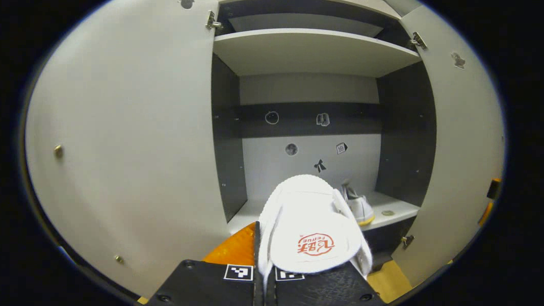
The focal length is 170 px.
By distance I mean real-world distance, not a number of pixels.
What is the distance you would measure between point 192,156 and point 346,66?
45.6 centimetres

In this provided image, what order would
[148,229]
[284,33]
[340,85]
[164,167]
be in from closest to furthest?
[148,229] < [164,167] < [284,33] < [340,85]

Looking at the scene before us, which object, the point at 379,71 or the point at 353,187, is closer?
the point at 379,71

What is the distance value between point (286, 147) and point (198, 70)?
0.377m

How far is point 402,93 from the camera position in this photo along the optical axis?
0.325 metres

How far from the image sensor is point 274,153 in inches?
20.41

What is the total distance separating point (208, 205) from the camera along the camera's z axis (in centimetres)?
22.0

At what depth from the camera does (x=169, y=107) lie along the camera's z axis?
143 mm

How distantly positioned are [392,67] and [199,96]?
0.497 metres

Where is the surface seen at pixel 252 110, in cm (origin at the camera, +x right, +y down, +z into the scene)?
(-6.1, -15.0, 49.5)

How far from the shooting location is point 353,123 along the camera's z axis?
49.7cm

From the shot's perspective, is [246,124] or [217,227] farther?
[246,124]

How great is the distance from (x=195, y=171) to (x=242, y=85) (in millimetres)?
394

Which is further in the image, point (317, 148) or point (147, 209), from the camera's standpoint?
point (317, 148)

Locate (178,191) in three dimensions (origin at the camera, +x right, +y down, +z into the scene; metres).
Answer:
(-0.104, 0.049, 0.157)

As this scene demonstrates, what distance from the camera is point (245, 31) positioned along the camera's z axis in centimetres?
21.3

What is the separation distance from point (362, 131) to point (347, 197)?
29.7 cm

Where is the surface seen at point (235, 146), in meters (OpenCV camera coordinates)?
(-0.101, -0.021, 0.439)

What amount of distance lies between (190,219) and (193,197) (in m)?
0.033

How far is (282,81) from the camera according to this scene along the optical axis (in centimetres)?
47.4

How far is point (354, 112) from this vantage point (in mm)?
491

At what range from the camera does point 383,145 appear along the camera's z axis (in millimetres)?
463

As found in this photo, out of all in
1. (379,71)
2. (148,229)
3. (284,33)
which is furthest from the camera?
(379,71)
